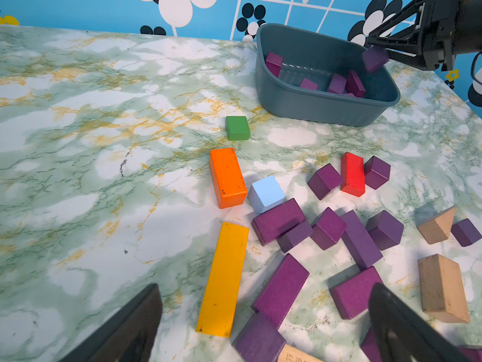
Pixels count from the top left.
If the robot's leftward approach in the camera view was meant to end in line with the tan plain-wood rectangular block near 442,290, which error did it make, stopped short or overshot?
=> overshot
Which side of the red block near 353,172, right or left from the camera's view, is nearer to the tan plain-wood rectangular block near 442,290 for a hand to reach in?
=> right
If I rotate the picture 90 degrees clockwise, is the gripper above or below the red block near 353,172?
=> above
